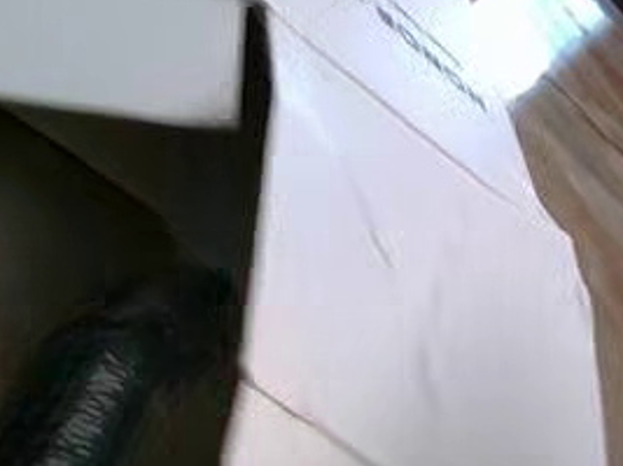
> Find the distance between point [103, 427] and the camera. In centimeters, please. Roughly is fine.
Around 7 centimeters.
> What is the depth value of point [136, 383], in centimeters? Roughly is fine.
Around 7 centimeters.
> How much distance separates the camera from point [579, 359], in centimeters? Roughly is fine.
Around 15 centimeters.
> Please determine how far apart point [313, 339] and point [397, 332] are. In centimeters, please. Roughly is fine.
Around 2 centimeters.
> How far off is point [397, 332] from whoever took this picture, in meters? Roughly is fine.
Around 0.11 meters.
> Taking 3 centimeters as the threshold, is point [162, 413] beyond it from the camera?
Yep.
